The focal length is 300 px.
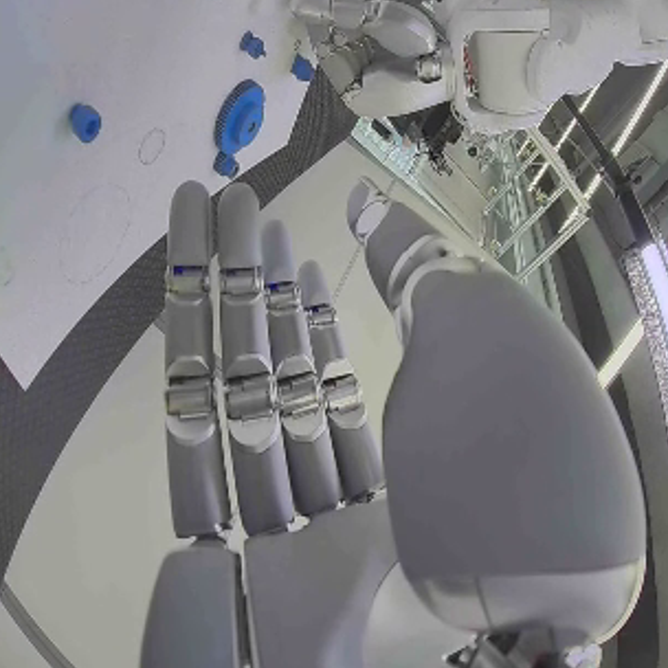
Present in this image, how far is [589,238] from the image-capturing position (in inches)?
86.31

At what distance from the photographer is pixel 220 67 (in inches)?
7.77

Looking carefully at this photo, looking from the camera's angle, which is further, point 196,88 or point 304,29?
point 304,29

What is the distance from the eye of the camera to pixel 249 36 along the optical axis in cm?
19.6

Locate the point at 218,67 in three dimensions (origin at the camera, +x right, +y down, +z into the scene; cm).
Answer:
(-10.0, -16.7, 19.5)

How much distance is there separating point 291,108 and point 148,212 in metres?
0.234

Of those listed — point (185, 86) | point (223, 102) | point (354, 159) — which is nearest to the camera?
point (185, 86)

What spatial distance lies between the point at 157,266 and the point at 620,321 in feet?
9.869

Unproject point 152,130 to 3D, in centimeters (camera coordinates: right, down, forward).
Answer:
(-13.6, -11.3, 17.7)

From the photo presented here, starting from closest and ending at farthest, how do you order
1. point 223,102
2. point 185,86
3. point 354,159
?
point 185,86
point 223,102
point 354,159

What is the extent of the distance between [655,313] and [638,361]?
6.727ft

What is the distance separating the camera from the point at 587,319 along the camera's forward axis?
6.694ft

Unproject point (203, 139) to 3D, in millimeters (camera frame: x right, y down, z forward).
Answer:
(-125, -139, 240)

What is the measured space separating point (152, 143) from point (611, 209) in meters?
3.327

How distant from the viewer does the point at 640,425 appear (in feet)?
4.741

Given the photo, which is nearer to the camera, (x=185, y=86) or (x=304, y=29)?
(x=185, y=86)

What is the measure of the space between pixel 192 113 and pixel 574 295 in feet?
10.176

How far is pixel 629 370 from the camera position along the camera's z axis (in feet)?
5.272

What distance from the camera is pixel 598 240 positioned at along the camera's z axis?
2061mm

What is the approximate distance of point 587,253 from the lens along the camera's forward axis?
2223 millimetres

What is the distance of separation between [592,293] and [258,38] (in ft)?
10.294

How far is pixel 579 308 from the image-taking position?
6.953ft
